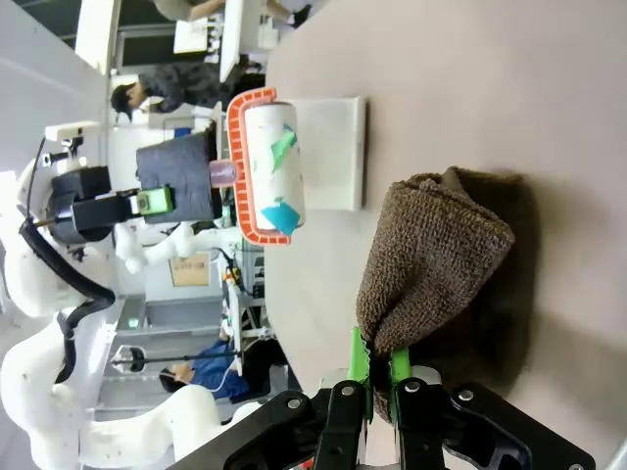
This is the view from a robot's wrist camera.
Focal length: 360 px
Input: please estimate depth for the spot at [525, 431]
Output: Roughly 68 mm.
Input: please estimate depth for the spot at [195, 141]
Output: Roughly 291 mm.
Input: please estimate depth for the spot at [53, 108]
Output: Roughly 2813 mm.
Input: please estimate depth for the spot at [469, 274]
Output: Roughly 115 mm.
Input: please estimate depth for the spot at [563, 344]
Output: Roughly 133 mm.
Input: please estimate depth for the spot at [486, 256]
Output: Roughly 113 mm.
